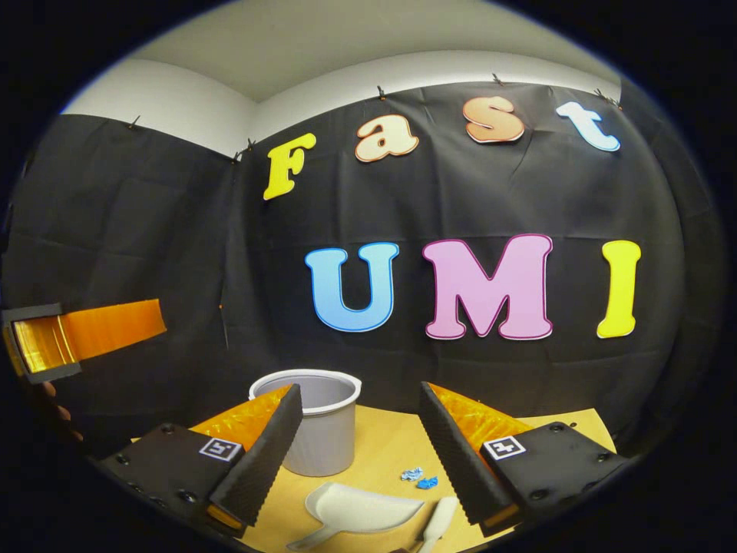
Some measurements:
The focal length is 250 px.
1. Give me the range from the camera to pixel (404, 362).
0.642 metres.
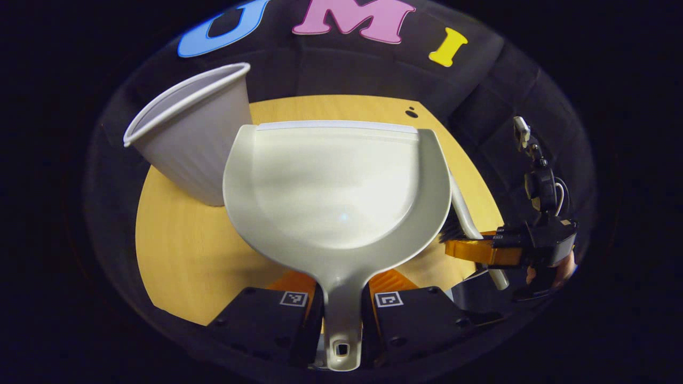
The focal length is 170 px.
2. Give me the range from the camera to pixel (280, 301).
0.066 metres.
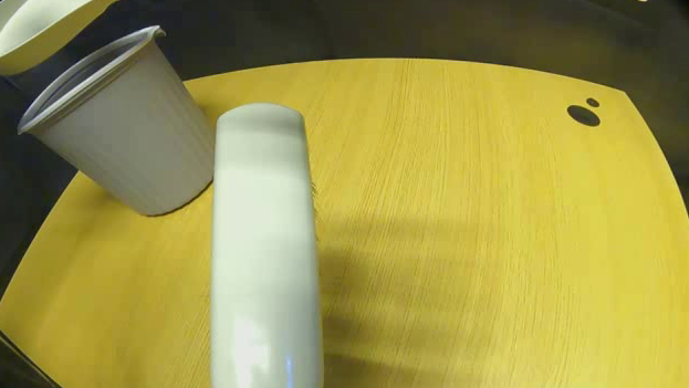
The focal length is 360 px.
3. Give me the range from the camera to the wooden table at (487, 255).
0.356 metres.
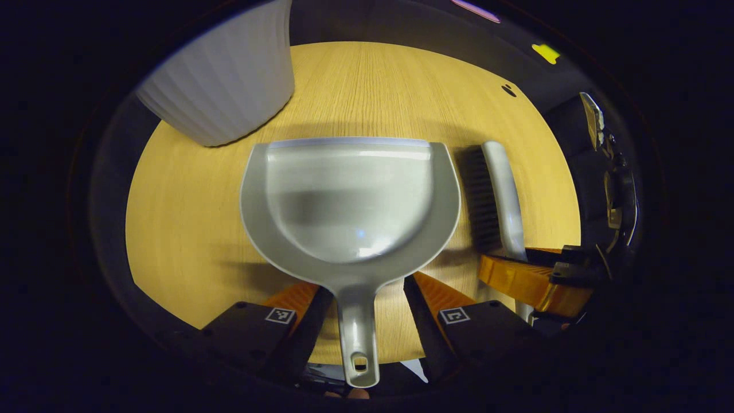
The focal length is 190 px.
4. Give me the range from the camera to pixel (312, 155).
0.140 metres.
